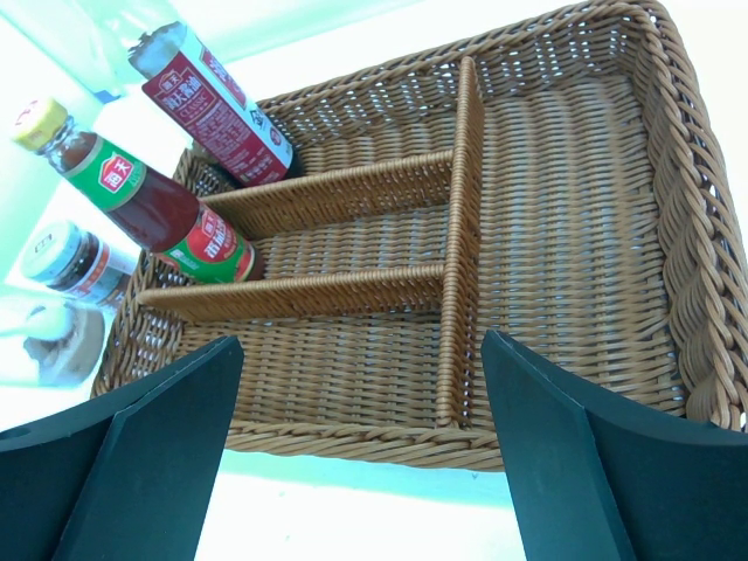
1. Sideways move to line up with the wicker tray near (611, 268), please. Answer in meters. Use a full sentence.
For the fingers to line up with the wicker tray near (611, 268), the hand should shift 0.145 m right.
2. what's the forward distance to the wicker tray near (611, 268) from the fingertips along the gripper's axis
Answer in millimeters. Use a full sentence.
In the gripper's forward direction, the gap from the tips to the wicker tray near (611, 268) measures 98 mm.
